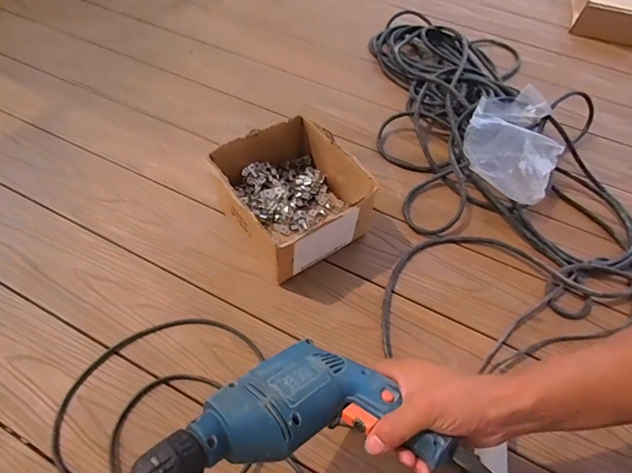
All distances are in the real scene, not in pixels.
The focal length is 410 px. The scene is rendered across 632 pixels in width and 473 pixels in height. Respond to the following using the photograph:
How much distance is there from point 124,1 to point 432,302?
1.114 m

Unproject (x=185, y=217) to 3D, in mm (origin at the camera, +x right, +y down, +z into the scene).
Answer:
(-232, -34, 725)

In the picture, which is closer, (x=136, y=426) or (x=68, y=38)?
(x=136, y=426)

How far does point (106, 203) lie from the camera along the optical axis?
732mm

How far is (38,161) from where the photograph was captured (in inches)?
30.90

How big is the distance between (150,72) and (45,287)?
55.7 centimetres

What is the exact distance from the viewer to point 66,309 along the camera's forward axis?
0.619m

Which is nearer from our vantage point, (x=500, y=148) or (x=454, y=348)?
(x=454, y=348)

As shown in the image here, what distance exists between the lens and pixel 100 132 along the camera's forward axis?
2.758 feet

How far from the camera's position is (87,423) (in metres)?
0.532

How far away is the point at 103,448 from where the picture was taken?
0.517 m

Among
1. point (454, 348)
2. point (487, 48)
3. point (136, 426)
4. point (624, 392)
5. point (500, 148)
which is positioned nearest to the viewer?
point (624, 392)

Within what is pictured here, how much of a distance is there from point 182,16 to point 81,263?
0.753 meters

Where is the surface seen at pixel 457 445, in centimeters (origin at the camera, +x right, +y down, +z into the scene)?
(12.5, 18.5, 36.5)

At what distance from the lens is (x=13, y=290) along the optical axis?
0.630 meters

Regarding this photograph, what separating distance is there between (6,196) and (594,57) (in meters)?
1.352

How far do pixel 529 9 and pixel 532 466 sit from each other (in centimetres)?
117.9

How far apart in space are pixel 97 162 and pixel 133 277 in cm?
28.2

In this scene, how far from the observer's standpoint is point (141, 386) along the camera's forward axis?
561 millimetres

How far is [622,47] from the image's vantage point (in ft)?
3.529

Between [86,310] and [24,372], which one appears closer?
[24,372]

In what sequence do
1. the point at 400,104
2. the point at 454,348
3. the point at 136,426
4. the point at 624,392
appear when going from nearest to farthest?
the point at 624,392 < the point at 136,426 < the point at 454,348 < the point at 400,104

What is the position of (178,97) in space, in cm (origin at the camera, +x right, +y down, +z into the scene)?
(-30.3, -30.8, 90.4)
